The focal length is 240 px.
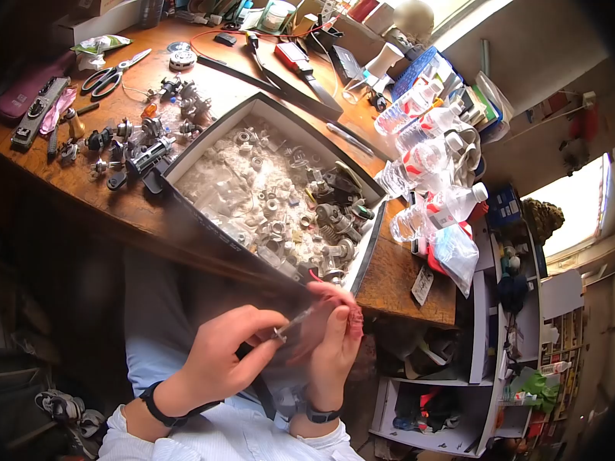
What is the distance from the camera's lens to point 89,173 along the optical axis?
237 millimetres

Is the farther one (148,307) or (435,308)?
(435,308)

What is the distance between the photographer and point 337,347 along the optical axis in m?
0.224

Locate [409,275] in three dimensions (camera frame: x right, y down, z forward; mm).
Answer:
(230, 100, 494)

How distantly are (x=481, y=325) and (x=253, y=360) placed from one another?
1.216 meters

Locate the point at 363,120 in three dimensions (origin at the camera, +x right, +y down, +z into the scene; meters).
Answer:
(0.157, -0.304, 0.597)

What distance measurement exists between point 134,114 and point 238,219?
0.279m

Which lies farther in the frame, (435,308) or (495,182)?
(495,182)

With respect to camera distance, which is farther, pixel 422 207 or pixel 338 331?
pixel 422 207

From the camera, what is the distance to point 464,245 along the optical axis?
0.534 metres

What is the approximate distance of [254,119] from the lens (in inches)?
15.69

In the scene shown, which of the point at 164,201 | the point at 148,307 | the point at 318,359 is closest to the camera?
the point at 318,359

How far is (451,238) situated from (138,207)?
64.0cm

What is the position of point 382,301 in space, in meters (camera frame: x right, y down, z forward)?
(0.146, 0.138, 0.430)

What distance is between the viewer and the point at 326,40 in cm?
57.1

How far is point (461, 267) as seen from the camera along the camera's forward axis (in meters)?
0.514

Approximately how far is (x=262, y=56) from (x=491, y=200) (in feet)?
3.979

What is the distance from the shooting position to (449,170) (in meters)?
0.629

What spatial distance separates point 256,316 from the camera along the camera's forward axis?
204mm

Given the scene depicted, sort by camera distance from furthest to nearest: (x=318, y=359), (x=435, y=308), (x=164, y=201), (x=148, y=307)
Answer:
1. (x=435, y=308)
2. (x=148, y=307)
3. (x=164, y=201)
4. (x=318, y=359)

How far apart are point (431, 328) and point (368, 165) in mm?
1149

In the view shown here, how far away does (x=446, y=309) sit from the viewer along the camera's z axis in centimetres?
54.9

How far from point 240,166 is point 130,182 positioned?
179mm
